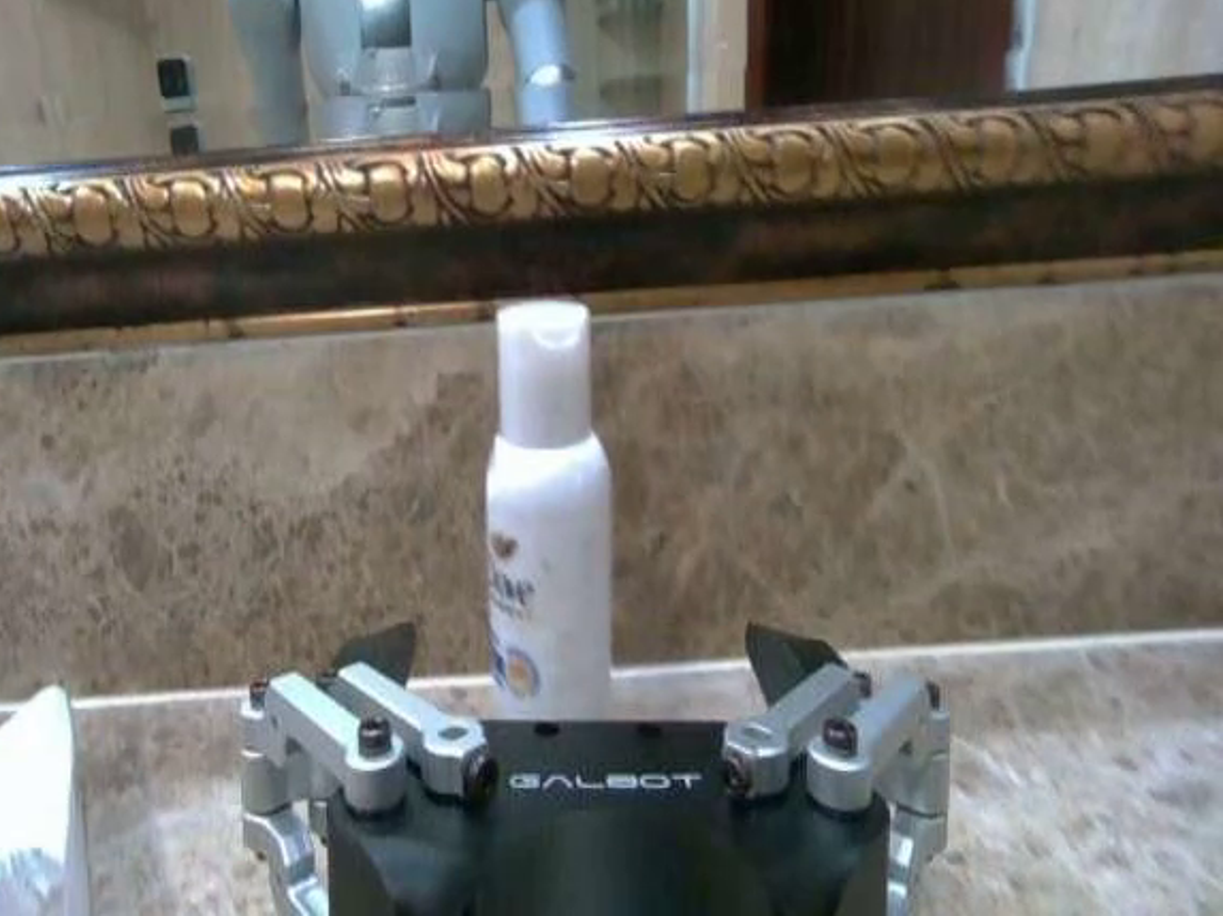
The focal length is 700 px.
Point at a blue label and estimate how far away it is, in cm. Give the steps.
Pixel: (517, 671)
Opposite edges: (493, 660), (541, 684)
Size in pixels = √((541 - 493)² + (684 - 660)²) = 54 px
Real size ≈ 1.6 cm
Distance from the camera = focal length · real size / size in pixels = 700 · 1.6 / 54 = 20.7 cm
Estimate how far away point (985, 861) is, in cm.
21.6
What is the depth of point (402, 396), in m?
0.297
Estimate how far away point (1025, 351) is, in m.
0.283
